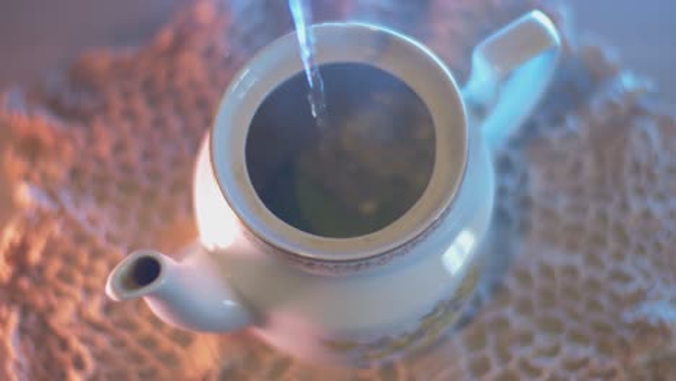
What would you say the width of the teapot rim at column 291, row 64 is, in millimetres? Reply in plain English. A grasp on the teapot rim at column 291, row 64 requires a jaw opening of about 104mm.
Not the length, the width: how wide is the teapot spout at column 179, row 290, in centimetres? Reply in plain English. In reality, the teapot spout at column 179, row 290 is 3cm wide.
